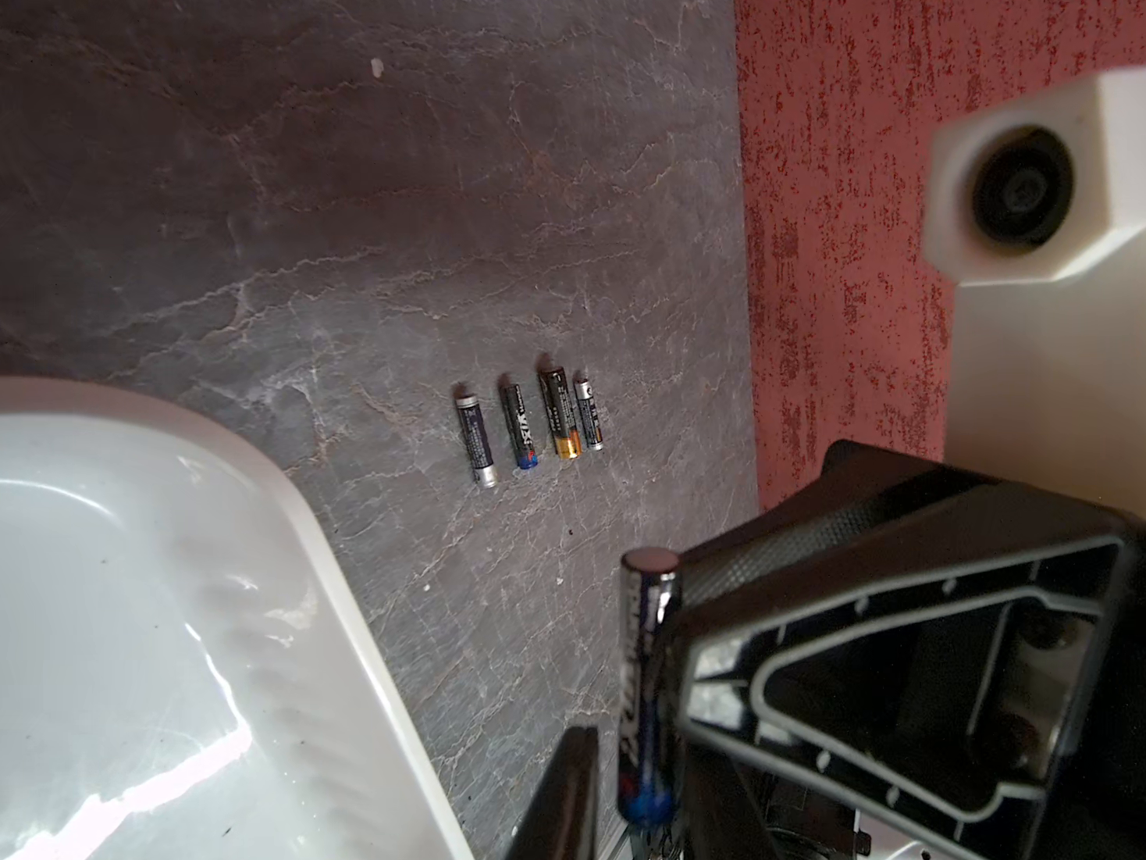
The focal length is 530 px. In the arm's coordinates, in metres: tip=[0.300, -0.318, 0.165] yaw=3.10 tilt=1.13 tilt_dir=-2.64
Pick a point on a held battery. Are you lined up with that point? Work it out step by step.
Held battery: at (644, 694)
Spot straight below the gripper: (347, 659)
Gap right in the picture ≈ -0.011 m (measured parallel to the ground, though from here the point appears right of the landing spot)
Gap up in the picture ≈ 0.015 m (measured parallel to the ground, though from here the point appears below the landing spot)
Picture right, in the arm's axes = (cos(yaw), sin(yaw)) = (cos(3.10), sin(3.10)) = (-0.999, 0.042)
Picture up, in the arm's axes = (-sin(yaw), cos(yaw)) = (-0.042, -0.999)
Move = gap right * picture right + gap up * picture up = -0.011 * (-0.999, 0.042) + 0.015 * (-0.042, -0.999) = (0.010, -0.015) m
Goal = tip + move = (0.300, -0.318) + (0.010, -0.015) = (0.310, -0.333) m
Length of the move = sqrt(0.010^2 + (-0.015)^2) = 0.018 m
Lined up (within 0.02 m)? 0.018 < 0.02, so yes
